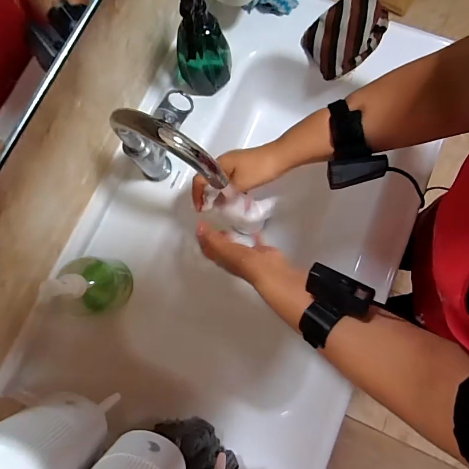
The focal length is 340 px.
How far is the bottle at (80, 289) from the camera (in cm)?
46.7
